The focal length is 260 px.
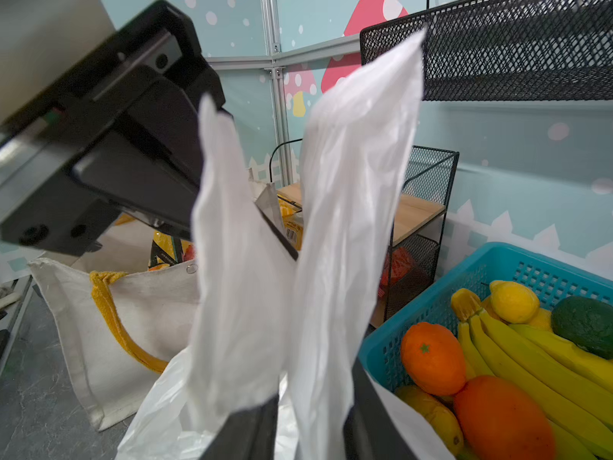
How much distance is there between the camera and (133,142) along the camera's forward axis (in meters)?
0.094

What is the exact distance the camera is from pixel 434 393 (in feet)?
0.908

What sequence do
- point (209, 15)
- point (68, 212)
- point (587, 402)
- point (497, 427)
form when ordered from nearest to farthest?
point (68, 212)
point (497, 427)
point (587, 402)
point (209, 15)

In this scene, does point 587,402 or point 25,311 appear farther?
point 25,311

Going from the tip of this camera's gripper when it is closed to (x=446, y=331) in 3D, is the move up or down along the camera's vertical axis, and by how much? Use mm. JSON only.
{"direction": "down", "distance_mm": 58}

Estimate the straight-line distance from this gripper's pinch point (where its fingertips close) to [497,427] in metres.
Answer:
0.248

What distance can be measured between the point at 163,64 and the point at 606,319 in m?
0.480

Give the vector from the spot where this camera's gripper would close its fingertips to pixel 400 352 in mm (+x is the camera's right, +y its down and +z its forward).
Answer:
(116, 94, 227)

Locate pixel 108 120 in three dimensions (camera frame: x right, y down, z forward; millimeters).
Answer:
(-66, -34, 85)

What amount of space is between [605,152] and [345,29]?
509 mm

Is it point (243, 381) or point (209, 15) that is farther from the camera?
point (209, 15)

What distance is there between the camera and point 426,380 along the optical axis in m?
0.272

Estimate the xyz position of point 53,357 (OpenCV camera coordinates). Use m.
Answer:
(-0.426, 0.200, 0.446)

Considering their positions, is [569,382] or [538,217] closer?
[569,382]

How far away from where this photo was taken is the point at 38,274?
25.7 centimetres

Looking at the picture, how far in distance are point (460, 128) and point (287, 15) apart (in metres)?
0.581

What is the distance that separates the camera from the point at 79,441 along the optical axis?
336 millimetres

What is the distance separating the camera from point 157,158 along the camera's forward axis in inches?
3.75

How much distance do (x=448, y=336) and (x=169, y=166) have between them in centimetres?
30.7

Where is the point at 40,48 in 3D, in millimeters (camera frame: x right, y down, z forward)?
(-79, -51, 75)

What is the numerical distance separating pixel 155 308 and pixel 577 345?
20.01 inches

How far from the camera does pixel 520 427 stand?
227mm

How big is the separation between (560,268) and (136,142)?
0.522m

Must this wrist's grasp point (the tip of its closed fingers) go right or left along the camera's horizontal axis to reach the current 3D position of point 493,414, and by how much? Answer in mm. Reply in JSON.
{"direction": "right", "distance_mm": 171}

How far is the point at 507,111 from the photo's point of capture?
0.379 metres

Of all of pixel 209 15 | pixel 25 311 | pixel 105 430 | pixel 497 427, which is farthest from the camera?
pixel 209 15

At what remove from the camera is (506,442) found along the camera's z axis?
0.227 m
